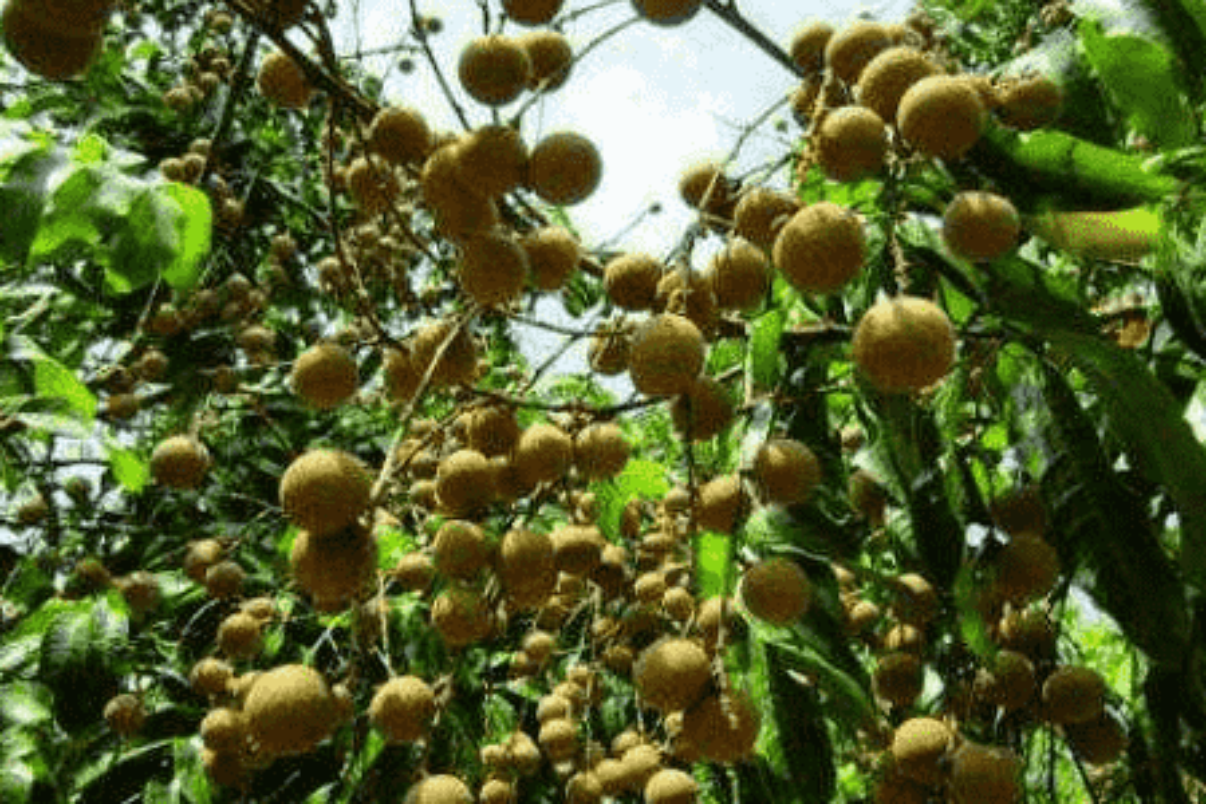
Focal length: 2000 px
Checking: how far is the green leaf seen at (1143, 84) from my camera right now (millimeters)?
~550 mm.
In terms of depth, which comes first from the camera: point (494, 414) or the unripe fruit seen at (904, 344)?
The unripe fruit seen at (904, 344).
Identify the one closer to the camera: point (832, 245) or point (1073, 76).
Point (832, 245).
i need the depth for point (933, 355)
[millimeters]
~470 mm.
